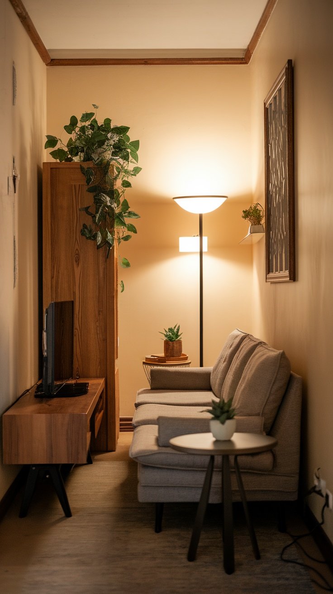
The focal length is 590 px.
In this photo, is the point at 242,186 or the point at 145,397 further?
the point at 242,186

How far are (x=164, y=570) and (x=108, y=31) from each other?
3.98 m

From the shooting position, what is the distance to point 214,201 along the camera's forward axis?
191 inches

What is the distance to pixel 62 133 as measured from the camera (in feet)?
17.2

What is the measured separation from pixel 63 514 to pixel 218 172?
129 inches

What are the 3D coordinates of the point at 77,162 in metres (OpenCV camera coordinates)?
(-0.69, -1.03, 4.52)

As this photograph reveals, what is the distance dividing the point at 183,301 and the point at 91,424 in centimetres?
175

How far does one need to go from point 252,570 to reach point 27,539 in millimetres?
1154

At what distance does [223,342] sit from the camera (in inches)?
212

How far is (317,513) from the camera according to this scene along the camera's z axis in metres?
2.95

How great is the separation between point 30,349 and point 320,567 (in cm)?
246

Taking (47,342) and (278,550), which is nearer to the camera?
(278,550)

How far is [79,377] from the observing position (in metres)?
4.49

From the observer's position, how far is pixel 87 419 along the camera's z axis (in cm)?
330

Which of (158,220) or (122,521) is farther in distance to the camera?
(158,220)

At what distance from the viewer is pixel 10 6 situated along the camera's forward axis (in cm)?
392

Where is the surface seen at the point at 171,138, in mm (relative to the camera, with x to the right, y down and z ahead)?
(47, -1430, 5309)

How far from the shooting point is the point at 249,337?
4.04m

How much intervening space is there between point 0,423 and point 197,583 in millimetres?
1461

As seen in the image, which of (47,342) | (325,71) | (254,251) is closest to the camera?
(325,71)

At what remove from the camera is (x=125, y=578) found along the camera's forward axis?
2574mm

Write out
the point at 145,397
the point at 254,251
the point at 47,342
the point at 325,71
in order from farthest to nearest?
the point at 254,251, the point at 145,397, the point at 47,342, the point at 325,71

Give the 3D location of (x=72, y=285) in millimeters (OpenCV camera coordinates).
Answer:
(-718, -91, 4480)
